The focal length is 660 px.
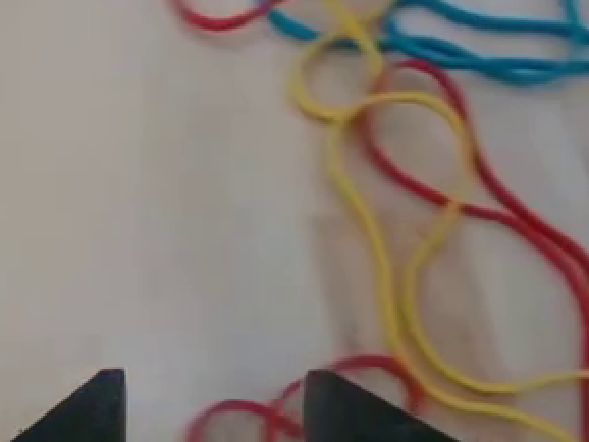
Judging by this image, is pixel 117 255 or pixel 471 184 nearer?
pixel 117 255

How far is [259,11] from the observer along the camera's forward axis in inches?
7.76

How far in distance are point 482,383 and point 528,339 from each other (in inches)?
0.78

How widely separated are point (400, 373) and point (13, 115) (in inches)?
4.62

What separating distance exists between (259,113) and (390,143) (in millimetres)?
37

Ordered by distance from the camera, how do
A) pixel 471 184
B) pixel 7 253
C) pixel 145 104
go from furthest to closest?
pixel 471 184 → pixel 145 104 → pixel 7 253

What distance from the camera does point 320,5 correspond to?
20.5 centimetres

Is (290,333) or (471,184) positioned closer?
(290,333)

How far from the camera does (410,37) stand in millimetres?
209

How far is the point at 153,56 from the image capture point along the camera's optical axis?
18.1 centimetres

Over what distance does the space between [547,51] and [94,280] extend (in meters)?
0.155

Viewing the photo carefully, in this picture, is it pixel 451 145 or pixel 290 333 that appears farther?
pixel 451 145

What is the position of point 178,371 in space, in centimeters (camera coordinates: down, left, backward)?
(3.5, 2.7, -15.1)

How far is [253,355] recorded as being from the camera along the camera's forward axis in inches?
6.22

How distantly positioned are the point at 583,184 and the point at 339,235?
7.7cm

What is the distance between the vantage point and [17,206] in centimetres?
15.3

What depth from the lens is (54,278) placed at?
0.490 ft

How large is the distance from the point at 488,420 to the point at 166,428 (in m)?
0.080

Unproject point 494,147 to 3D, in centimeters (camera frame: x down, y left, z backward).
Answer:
(-2.0, -5.5, -20.4)

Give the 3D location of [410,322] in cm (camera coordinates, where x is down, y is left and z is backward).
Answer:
(2.6, -2.8, -17.4)

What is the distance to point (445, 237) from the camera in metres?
0.188

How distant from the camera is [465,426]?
6.64 inches

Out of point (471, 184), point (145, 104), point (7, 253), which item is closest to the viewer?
point (7, 253)
